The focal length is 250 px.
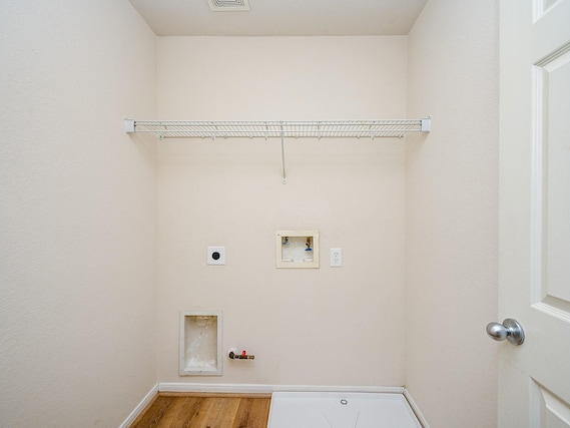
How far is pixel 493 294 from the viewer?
90 centimetres

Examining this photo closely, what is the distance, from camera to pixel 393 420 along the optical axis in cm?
146

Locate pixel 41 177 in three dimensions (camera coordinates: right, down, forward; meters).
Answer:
(-0.95, -0.14, 1.02)

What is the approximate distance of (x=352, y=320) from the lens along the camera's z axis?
1690 mm

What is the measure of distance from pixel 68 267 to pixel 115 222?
328mm

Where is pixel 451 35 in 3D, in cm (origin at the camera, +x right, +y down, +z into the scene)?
(81, -86, 116)

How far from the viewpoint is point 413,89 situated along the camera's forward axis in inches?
61.4

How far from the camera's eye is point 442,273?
1.23 metres

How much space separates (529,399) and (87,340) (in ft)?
5.55

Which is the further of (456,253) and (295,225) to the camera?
(295,225)

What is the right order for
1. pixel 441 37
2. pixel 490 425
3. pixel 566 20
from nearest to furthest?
pixel 566 20, pixel 490 425, pixel 441 37

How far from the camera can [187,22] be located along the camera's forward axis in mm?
1620

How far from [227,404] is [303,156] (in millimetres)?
1715

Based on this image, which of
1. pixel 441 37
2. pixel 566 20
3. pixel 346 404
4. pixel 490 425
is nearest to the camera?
pixel 566 20

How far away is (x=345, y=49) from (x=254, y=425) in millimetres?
2462

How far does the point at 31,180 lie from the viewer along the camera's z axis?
38.7 inches

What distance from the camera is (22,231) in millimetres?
954

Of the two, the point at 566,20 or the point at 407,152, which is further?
the point at 407,152

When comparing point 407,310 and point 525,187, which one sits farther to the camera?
point 407,310

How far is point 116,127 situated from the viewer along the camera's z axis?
1.40 m

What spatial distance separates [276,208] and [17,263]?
122 cm

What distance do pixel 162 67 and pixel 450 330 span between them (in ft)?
7.75

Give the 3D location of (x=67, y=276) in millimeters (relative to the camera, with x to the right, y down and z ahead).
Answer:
(-938, 270, 1121)
